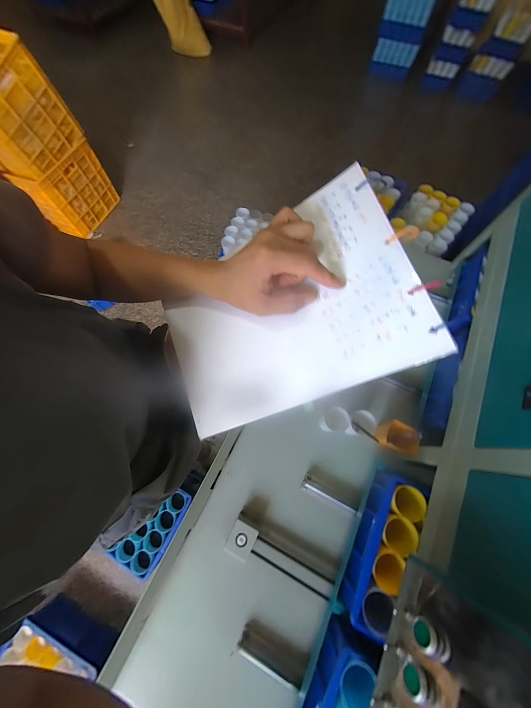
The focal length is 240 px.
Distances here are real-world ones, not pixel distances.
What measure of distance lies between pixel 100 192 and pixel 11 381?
6.346 ft

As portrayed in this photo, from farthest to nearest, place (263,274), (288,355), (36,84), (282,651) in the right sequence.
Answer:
1. (36,84)
2. (282,651)
3. (288,355)
4. (263,274)

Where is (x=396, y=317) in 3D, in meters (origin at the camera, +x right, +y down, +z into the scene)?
(0.123, -0.034, 0.224)

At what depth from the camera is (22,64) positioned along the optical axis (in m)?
1.101

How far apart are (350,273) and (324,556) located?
2.189 feet

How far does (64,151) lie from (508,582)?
2.164 metres

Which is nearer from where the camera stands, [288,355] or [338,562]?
[288,355]

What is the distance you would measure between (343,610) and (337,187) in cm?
73.7

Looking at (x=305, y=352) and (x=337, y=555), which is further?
(x=337, y=555)

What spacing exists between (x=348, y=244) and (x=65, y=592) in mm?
1578

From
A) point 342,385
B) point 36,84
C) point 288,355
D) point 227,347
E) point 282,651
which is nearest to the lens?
point 342,385

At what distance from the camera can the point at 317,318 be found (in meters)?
0.258

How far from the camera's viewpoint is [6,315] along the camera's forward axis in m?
0.167

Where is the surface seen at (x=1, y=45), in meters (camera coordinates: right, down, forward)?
(-1.177, -1.373, 1.066)

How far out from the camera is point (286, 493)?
2.066ft

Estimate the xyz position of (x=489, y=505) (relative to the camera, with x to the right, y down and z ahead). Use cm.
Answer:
(32.7, 22.0, 34.9)

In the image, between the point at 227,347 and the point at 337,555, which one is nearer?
the point at 227,347

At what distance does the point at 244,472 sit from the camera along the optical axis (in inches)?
25.70

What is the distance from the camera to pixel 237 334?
0.296 metres

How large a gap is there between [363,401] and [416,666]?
54.9cm

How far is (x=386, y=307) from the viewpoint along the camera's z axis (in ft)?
0.748

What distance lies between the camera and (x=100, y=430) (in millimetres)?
224

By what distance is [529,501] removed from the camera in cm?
31.4
